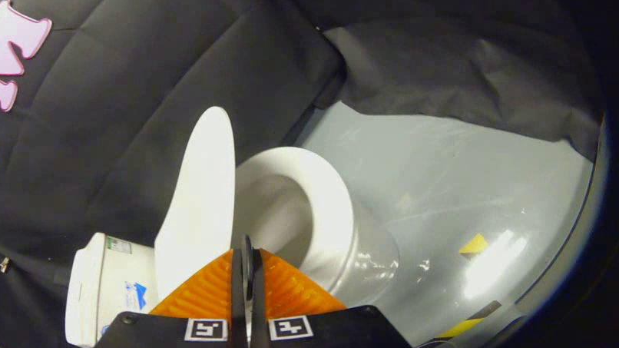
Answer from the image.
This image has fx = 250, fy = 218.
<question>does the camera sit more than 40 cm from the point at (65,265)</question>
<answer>yes</answer>
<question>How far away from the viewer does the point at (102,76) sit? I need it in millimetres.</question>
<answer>483</answer>
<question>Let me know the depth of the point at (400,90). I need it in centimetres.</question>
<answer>75.3</answer>
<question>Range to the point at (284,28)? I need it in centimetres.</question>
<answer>73.8</answer>
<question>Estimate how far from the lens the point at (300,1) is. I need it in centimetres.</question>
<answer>61.0</answer>
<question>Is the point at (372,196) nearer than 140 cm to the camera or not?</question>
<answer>yes</answer>
